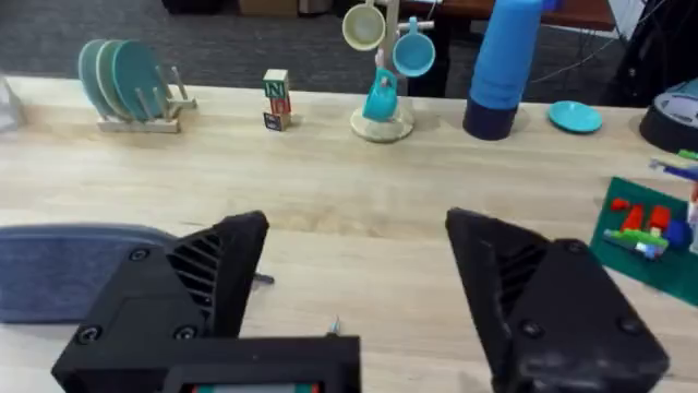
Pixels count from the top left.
The distance from the camera to the bag near (65, 268) comes out to 14 inches.
The range from the camera to the blue cylinder near (507, 66) is 21 inches.
Between the surface at (369, 320) and the surface at (612, 352), the one that lies farther from the camera is the surface at (369, 320).
In camera coordinates, the surface at (29, 274) has a depth of 14 inches.
Straight-line distance, the bag near (65, 268) to the surface at (369, 320): 11 inches.
